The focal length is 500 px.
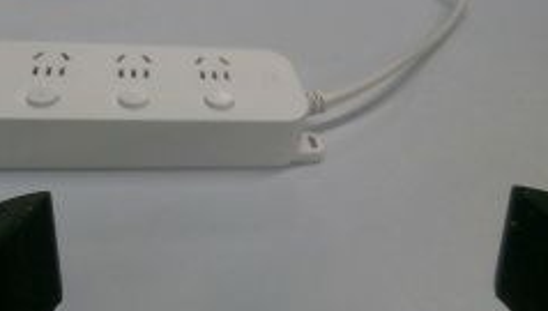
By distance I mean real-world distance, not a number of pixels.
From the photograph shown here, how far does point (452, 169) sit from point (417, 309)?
0.103 m

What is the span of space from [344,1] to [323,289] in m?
0.296

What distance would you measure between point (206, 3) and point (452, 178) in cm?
22.9

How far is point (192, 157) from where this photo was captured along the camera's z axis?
0.247 m

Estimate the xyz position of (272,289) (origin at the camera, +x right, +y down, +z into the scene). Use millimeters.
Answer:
(-1, 57, 210)

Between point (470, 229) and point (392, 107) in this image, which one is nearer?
point (470, 229)

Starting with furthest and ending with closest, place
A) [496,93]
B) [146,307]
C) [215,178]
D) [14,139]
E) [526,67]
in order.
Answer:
[526,67] → [496,93] → [215,178] → [14,139] → [146,307]

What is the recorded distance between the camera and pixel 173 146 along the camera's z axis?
0.790 feet

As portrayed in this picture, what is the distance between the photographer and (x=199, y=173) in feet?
0.827

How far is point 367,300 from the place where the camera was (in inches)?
8.46

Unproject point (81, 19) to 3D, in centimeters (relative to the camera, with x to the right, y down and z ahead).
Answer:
(-13.6, -9.6, 34.7)

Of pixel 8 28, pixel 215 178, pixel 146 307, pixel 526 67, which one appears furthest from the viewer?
pixel 526 67

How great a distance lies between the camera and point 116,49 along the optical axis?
0.267m

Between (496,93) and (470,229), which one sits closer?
(470,229)

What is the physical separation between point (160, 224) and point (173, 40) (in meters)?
0.167

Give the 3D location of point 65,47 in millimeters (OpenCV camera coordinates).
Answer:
(-112, -58, 261)

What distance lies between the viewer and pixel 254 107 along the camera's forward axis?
0.249 metres

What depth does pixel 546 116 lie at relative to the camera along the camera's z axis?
0.355 metres

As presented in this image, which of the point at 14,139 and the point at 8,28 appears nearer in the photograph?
the point at 14,139

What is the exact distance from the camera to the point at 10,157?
223mm

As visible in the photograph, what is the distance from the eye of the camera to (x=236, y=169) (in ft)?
0.852

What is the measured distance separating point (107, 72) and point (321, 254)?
0.139 meters

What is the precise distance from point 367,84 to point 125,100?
145mm
